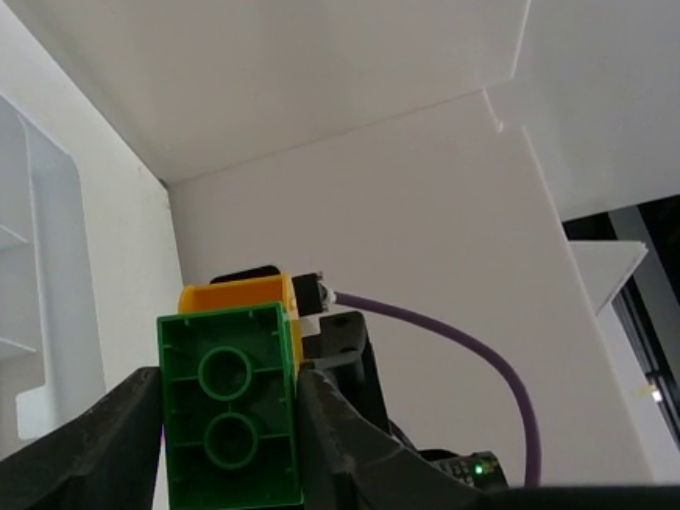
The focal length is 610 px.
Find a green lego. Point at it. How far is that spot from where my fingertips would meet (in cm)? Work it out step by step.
Where the fingertips would meet: at (238, 381), depth: about 14.9 cm
Green lego: at (225, 361), depth: about 14.8 cm
Forward = object depth - fingertip depth = 14.8 - 14.9 = -0.1 cm
Right of the fingertips: about -0.3 cm
Down from the fingertips: about -0.5 cm
Straight-line distance = sqrt(forward^2 + right^2 + down^2) = sqrt((-0.1)^2 + (-0.3)^2 + (-0.5)^2) = 0.6 cm
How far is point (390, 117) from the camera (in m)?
0.921
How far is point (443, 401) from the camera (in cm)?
81.2
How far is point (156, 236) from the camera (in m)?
0.833
